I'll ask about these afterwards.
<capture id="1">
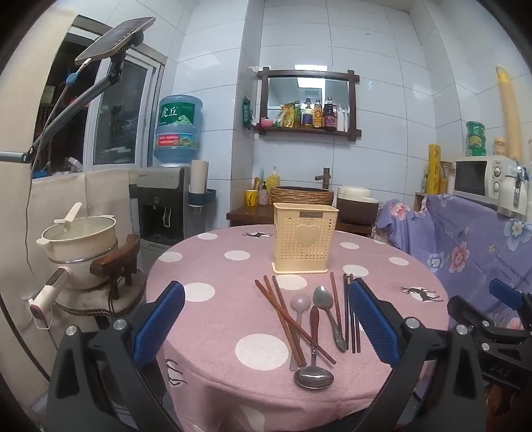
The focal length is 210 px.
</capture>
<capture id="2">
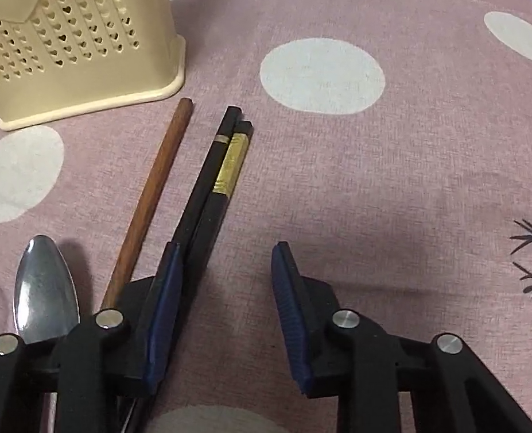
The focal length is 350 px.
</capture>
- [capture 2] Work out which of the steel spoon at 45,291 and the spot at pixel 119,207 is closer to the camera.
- Looks like the steel spoon at 45,291.
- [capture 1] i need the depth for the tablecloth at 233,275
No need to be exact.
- Close to 438mm.
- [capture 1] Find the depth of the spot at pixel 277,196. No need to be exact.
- Close to 1121mm.
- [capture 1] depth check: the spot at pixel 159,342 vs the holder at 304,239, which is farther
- The farther one is the holder at 304,239.
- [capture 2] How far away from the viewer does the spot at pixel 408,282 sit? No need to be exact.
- 128mm or so.
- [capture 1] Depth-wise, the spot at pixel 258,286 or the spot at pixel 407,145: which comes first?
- It looks like the spot at pixel 258,286 is nearer.
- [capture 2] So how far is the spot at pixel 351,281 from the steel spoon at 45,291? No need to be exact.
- approx 115mm
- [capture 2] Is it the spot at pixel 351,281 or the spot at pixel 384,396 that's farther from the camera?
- It would be the spot at pixel 351,281.
